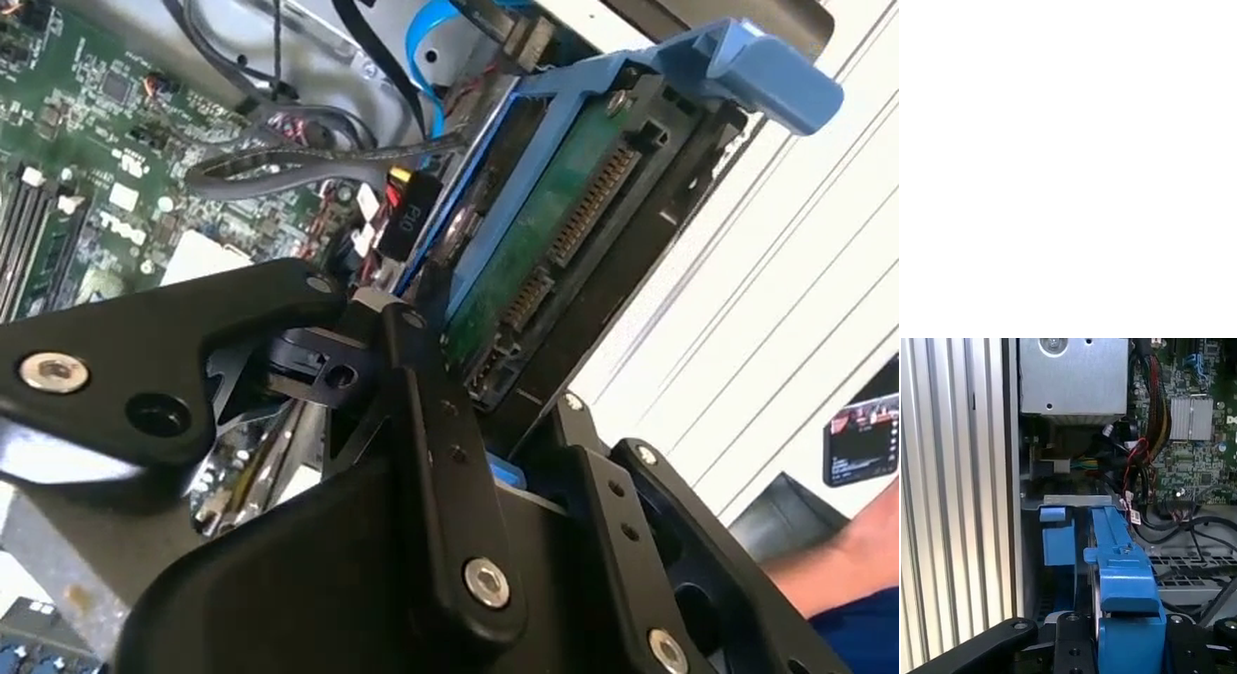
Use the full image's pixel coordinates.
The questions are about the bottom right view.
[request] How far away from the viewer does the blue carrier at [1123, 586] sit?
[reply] I'd estimate 10.3 cm.
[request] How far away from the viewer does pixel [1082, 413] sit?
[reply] I'd estimate 18.6 cm.
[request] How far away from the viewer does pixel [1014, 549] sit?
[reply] I'd estimate 20.3 cm.
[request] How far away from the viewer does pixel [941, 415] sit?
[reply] I'd estimate 34.2 cm.
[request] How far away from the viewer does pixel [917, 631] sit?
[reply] I'd estimate 38.5 cm.
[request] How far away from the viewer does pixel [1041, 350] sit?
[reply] I'd estimate 17.9 cm.
